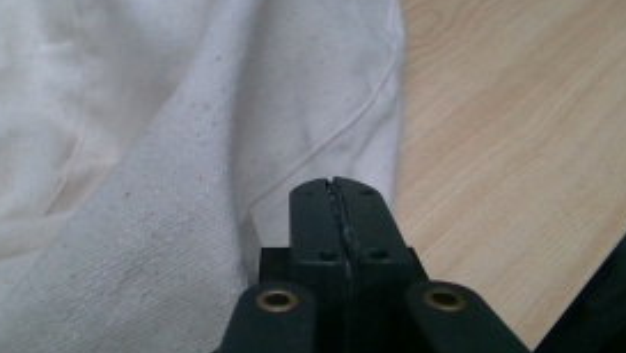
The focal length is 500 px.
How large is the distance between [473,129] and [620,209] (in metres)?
0.071

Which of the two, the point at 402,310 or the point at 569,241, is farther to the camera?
the point at 569,241

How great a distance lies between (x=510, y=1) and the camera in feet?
0.910

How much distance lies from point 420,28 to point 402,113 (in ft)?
0.182

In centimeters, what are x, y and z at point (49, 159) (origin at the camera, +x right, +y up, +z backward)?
(-9.9, 0.7, -18.0)

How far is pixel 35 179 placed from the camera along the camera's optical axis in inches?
6.94

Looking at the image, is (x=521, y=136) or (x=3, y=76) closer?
(x=3, y=76)

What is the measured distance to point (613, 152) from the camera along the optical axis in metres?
0.239

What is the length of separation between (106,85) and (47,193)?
0.049 meters

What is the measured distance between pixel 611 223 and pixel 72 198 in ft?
0.723

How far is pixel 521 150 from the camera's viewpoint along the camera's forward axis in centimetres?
23.0

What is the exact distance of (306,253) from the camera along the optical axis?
84 mm

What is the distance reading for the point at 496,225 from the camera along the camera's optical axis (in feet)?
0.688

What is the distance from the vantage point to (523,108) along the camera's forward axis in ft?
0.795

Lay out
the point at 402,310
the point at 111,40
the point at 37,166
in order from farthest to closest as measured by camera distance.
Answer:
1. the point at 111,40
2. the point at 37,166
3. the point at 402,310

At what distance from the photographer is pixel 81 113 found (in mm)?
190

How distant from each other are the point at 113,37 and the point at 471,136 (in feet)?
0.523

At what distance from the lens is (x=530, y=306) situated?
0.195 metres

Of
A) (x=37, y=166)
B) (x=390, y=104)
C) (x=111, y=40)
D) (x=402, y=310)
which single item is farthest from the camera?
(x=390, y=104)

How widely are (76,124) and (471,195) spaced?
16.3 centimetres

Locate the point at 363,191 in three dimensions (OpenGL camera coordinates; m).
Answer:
(0.011, -0.003, -0.112)

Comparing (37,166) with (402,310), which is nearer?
(402,310)

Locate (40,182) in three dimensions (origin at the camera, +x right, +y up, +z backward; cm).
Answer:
(-10.1, -0.2, -17.7)
